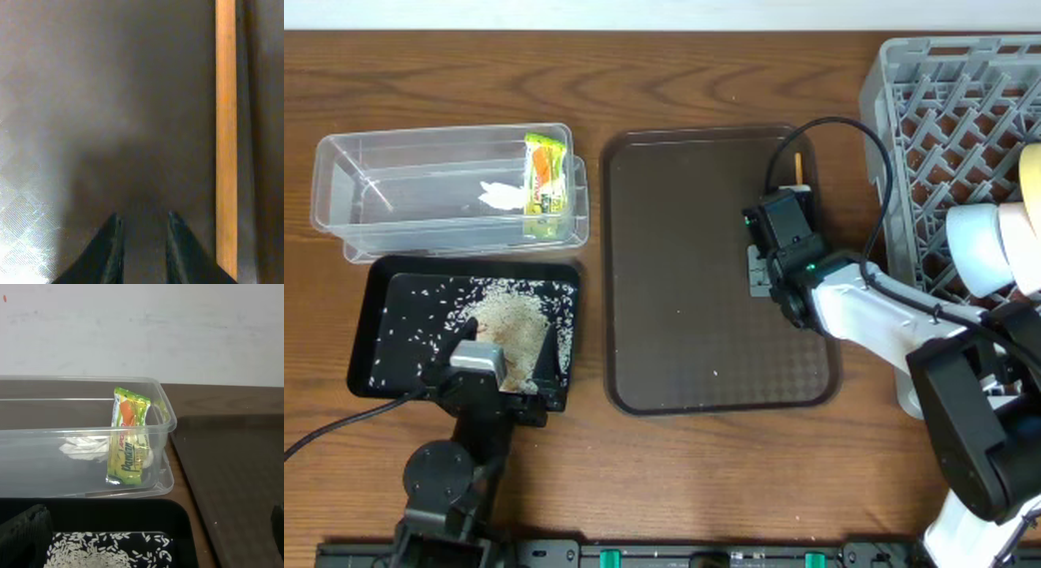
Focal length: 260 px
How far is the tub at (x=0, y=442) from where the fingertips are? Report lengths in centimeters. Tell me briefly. Roughly 20.5 centimeters.
